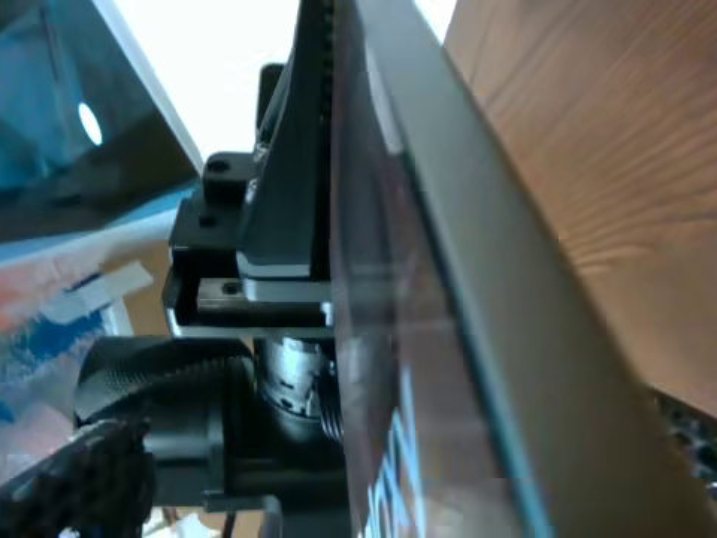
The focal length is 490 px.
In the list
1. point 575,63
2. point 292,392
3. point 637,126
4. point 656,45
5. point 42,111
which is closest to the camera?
point 292,392

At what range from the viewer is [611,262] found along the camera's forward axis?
0.444 metres

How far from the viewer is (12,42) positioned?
48.1 cm

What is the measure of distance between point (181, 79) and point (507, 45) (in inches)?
14.10

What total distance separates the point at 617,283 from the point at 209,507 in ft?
1.313

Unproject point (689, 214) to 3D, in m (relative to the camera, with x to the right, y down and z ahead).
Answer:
(0.238, -0.039, 0.344)

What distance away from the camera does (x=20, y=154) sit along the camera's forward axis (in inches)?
25.11

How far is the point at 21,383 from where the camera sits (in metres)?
0.808

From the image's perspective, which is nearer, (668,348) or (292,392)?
(292,392)

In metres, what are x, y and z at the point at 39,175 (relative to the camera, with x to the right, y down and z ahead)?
(-0.456, -0.134, 0.691)

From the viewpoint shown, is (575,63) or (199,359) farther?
(575,63)

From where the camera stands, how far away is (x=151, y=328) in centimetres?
85.2

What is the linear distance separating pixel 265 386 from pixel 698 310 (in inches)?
13.46

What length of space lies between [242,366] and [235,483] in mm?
48

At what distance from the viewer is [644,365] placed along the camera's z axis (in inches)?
17.59

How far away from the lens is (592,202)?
44.5 centimetres

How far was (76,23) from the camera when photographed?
0.482 meters

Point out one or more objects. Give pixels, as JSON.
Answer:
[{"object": "phone", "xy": [404, 284]}]
